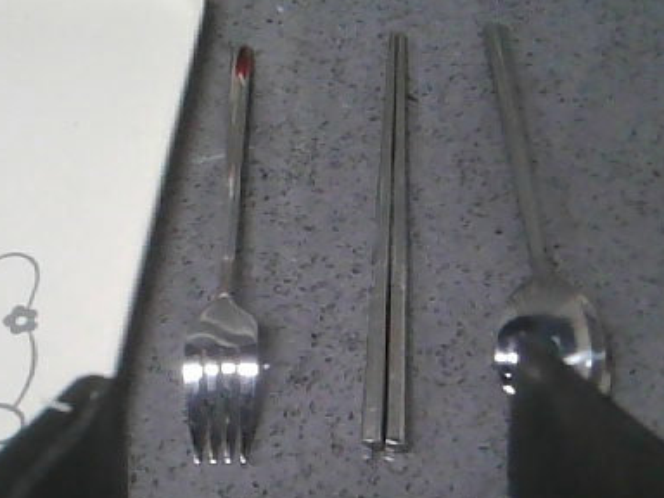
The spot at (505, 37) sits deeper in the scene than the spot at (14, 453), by 0.279 m.
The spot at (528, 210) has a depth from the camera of 0.313 m.
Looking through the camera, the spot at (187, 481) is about 0.267 m away.
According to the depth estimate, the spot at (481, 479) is 0.265 m from the camera.
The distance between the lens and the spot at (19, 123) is 0.349 m.
